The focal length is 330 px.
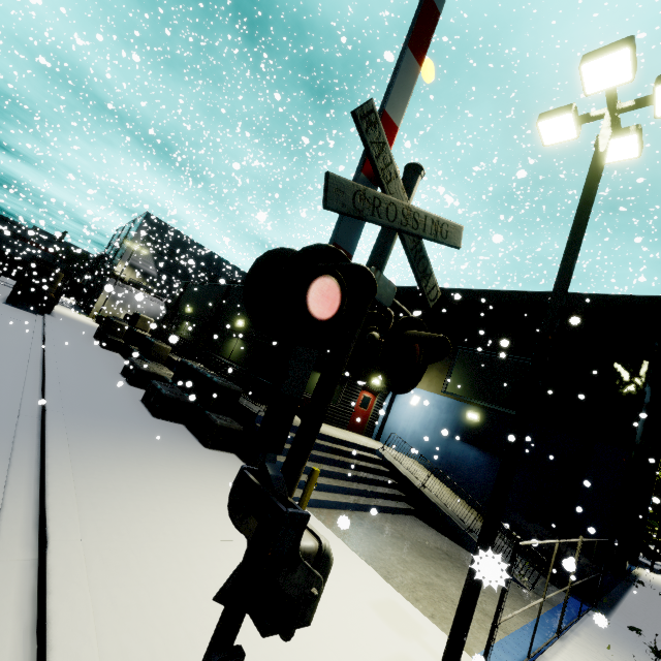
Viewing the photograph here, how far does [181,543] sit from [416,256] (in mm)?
5185

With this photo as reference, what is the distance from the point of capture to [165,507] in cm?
564

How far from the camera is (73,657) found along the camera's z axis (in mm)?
2742

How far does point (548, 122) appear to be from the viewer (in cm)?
684

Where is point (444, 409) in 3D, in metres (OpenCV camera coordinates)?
(5.78, 4.00, 16.75)

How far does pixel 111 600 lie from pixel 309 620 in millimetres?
2309

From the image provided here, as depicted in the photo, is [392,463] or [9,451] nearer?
[9,451]

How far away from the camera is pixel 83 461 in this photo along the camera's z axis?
6055 mm

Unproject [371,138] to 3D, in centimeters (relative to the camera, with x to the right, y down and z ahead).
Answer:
(33, -154, 265)

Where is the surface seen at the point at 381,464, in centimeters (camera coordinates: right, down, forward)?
(215, 564, 1393)

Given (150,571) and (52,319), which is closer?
(150,571)

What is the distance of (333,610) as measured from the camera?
478 centimetres

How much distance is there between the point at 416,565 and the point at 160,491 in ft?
20.1

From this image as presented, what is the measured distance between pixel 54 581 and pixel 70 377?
32.2ft

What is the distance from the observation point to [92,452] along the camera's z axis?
6508 millimetres

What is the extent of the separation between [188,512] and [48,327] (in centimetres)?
1963

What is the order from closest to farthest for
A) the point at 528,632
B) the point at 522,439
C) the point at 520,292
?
the point at 522,439 < the point at 528,632 < the point at 520,292

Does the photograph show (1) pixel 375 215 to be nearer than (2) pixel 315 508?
Yes

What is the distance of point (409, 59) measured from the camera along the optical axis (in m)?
2.96

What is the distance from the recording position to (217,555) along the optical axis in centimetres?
494

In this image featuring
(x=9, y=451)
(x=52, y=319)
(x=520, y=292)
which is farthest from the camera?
(x=52, y=319)

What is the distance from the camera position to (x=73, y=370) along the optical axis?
1224 centimetres

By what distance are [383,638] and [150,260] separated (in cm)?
4758
